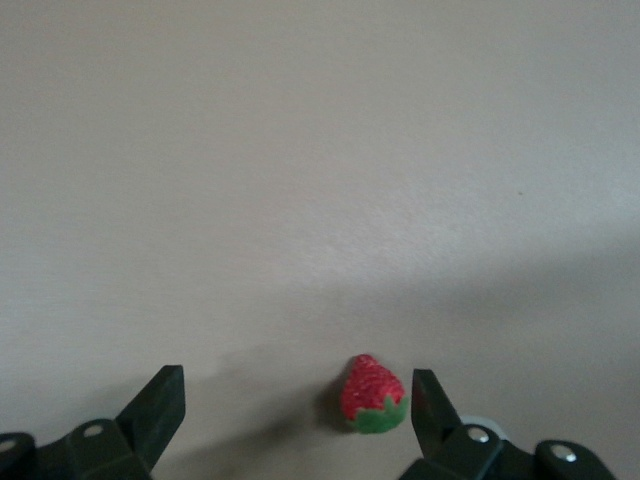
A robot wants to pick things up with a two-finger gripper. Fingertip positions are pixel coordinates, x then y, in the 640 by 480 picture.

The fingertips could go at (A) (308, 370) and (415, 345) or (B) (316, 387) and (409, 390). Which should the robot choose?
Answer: B

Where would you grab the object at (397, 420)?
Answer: [[341, 447], [382, 340]]

